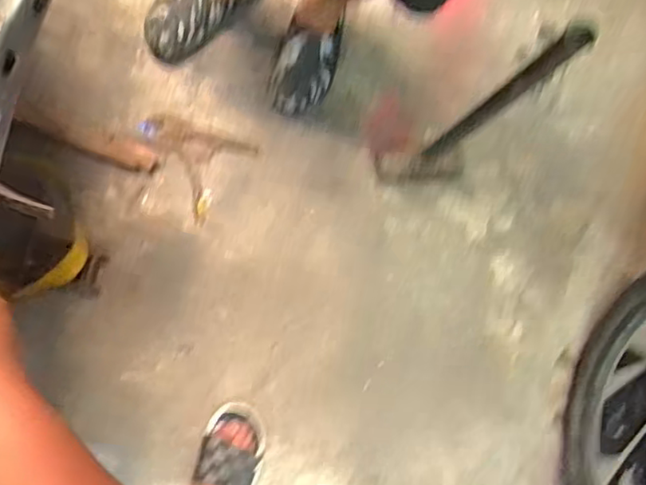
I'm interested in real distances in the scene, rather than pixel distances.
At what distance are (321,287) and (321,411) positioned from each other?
23.2cm

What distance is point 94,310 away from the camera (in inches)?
45.38

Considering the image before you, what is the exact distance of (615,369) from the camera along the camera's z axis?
1164 millimetres

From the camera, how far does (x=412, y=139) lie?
123.7 centimetres

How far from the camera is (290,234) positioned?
1199 millimetres

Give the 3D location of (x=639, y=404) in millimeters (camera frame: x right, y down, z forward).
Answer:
(544, 278, 1090)

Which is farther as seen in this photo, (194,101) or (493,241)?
(493,241)

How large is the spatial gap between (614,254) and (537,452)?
0.417 m

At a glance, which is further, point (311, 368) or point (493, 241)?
point (493, 241)

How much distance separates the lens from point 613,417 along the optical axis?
1142 mm

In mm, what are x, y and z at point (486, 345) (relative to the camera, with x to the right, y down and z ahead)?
(321, 202, 1250)

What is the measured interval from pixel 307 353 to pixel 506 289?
416 mm

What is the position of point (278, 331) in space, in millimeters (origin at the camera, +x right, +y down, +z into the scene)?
(-83, 167, 1190)

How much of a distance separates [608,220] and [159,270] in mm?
885

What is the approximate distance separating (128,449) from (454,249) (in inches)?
28.06

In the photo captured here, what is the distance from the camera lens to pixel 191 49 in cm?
116.3

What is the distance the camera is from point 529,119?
1.266 metres

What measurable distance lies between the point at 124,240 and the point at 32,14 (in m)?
0.523

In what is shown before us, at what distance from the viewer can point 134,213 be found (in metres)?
1.161

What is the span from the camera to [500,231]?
1.298 m
